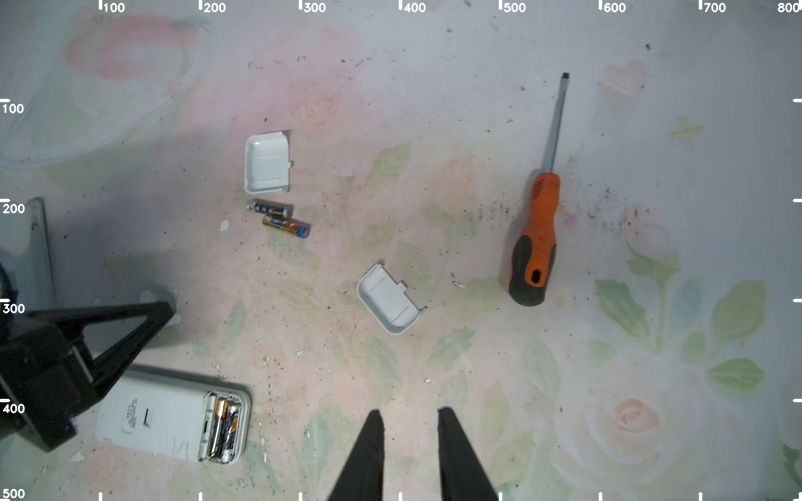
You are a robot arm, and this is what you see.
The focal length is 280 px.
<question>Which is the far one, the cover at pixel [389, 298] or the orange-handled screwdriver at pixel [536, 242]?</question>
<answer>the cover</answer>
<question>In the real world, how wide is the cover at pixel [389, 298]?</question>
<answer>3.6 cm</answer>
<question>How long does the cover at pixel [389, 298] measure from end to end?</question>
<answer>5.7 cm</answer>
